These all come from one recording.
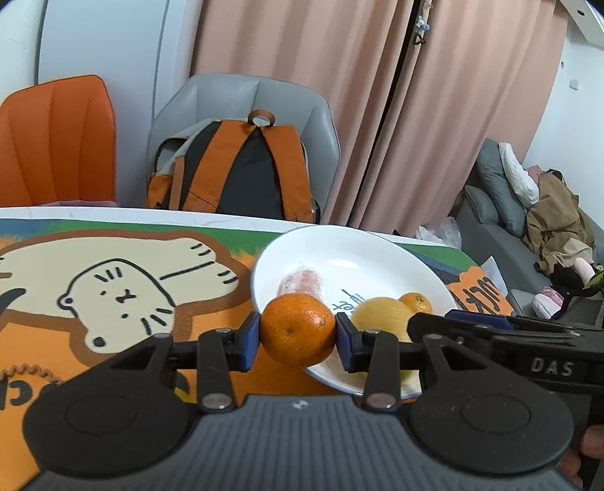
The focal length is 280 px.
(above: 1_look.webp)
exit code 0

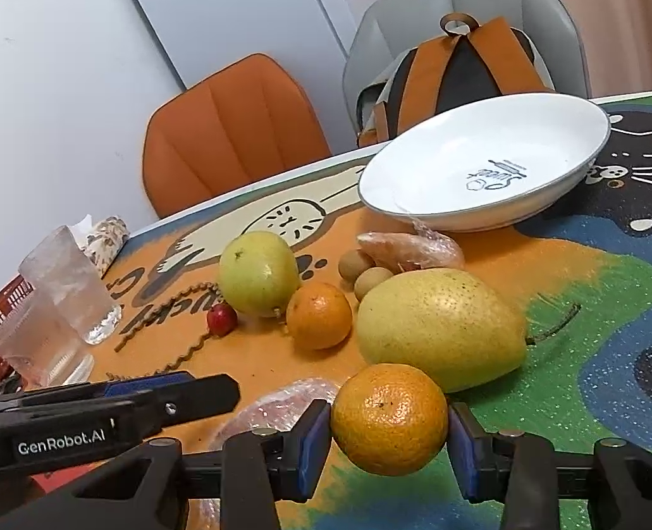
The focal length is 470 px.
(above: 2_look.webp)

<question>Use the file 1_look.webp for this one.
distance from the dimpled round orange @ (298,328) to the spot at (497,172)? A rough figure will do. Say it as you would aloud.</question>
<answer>two hundred eight centimetres</answer>
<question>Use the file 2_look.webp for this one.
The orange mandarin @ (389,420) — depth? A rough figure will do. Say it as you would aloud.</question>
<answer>twelve centimetres</answer>
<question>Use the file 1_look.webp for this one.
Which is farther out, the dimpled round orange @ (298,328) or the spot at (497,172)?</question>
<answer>the spot at (497,172)</answer>
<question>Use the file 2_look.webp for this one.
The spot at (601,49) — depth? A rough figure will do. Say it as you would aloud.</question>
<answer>one hundred eighteen centimetres</answer>
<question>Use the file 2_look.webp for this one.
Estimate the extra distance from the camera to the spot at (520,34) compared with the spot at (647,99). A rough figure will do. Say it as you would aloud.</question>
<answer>twenty-nine centimetres</answer>
